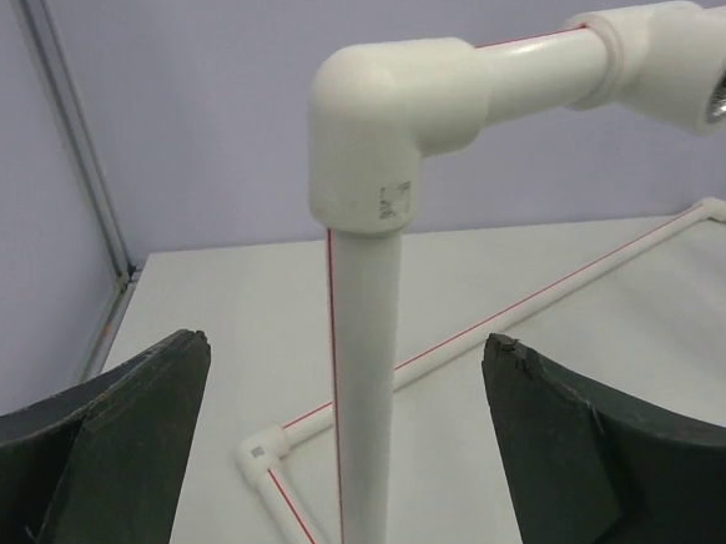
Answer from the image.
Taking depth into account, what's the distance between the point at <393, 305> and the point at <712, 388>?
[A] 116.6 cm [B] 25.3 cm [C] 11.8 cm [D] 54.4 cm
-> D
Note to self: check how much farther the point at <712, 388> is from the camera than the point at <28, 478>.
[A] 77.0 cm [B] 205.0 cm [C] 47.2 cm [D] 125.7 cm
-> C
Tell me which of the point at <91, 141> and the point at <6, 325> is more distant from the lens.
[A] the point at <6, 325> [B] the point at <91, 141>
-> B
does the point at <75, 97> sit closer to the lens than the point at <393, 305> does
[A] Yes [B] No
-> B
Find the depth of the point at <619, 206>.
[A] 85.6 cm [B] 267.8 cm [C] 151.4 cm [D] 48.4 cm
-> A
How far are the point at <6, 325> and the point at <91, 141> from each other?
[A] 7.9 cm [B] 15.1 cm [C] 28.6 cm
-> C
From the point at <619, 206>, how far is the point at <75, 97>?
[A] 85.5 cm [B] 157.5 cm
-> A
